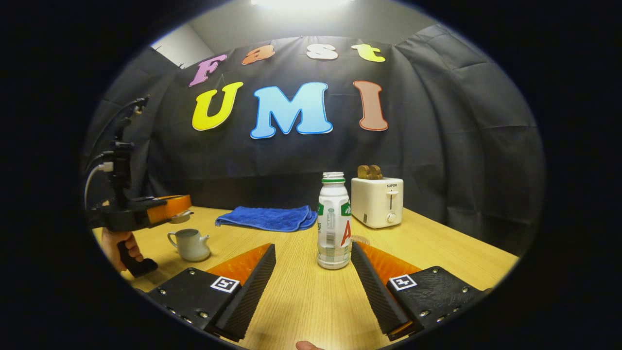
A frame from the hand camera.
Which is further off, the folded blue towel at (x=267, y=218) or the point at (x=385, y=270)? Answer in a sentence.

Between the folded blue towel at (x=267, y=218) and the point at (x=385, y=270), the one lying at greater depth is the folded blue towel at (x=267, y=218).

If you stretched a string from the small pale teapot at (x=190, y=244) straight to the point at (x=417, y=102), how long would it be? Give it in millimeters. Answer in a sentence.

The actual distance between the small pale teapot at (x=190, y=244) and the point at (x=417, y=102) is close to 1103 mm.

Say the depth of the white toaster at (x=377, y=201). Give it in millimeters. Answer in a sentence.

Along the camera's viewing axis, the white toaster at (x=377, y=201) is 411 mm out.

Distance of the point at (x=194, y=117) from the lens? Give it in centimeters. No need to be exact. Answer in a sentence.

From the viewpoint of this photo, the point at (x=194, y=117) is 62 cm away.

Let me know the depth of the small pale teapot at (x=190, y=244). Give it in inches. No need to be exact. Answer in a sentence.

From the viewpoint of this photo, the small pale teapot at (x=190, y=244) is 8 in away.

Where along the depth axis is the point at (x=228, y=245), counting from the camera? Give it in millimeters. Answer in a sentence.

The camera sees the point at (x=228, y=245) at a depth of 327 mm.

